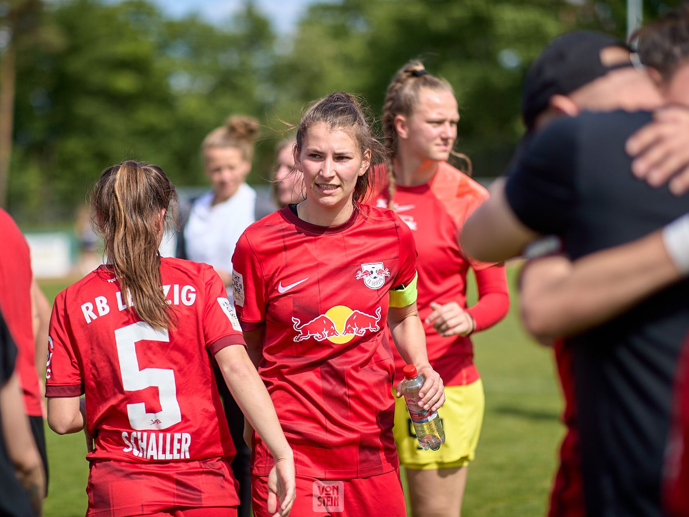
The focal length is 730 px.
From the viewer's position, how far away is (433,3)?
135 ft

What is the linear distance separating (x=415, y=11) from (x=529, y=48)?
6.98 meters

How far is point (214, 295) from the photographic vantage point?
2.77 meters

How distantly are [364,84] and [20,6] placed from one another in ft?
68.7

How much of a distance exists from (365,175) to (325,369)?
0.91 m

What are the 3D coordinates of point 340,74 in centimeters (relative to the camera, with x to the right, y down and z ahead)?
(-28, -1363, 5412)

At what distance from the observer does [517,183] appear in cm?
167

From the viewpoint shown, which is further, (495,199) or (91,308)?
(91,308)

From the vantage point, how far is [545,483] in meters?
6.02

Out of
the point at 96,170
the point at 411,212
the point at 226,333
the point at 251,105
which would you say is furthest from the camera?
the point at 251,105

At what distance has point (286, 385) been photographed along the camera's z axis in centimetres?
296

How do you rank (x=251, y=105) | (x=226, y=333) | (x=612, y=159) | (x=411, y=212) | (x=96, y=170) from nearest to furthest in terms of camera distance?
1. (x=612, y=159)
2. (x=226, y=333)
3. (x=411, y=212)
4. (x=96, y=170)
5. (x=251, y=105)

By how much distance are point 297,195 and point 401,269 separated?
1.01 m

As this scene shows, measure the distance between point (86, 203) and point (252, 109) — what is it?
60.1 meters

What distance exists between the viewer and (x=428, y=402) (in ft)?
10.00

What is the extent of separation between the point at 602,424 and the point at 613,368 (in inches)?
5.1

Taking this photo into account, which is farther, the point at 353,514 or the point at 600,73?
the point at 353,514

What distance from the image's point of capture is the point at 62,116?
50473mm

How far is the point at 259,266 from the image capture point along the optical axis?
299cm

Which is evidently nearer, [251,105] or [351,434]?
[351,434]

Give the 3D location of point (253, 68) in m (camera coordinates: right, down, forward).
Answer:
(-8.39, -17.60, 67.39)

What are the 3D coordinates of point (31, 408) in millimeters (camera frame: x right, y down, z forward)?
(-1490, 715, 3448)

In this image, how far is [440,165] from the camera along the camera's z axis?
4.17 m
